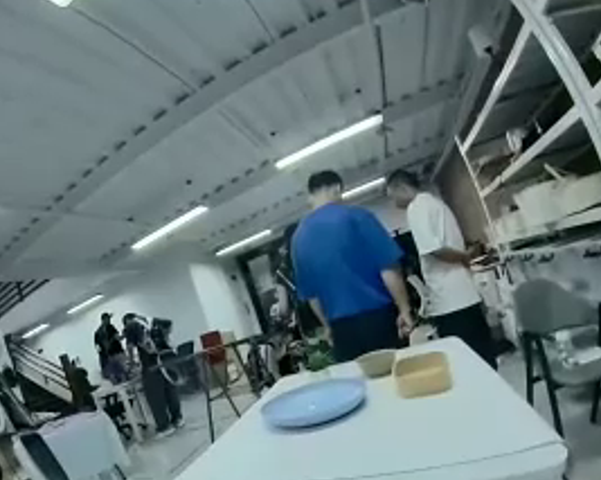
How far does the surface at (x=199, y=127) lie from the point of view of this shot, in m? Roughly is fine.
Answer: 3.3 meters
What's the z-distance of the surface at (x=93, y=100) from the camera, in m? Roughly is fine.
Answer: 2.3 meters
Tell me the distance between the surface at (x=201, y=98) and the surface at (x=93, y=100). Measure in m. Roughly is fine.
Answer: 0.9 meters
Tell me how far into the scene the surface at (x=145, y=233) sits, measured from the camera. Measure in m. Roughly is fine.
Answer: 4.6 meters
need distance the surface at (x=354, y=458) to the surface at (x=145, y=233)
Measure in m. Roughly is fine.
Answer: 4.7 meters
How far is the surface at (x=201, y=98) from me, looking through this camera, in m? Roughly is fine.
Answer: 2.8 meters
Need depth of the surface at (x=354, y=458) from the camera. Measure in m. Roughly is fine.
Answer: 0.5 meters
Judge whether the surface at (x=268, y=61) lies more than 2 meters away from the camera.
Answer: yes
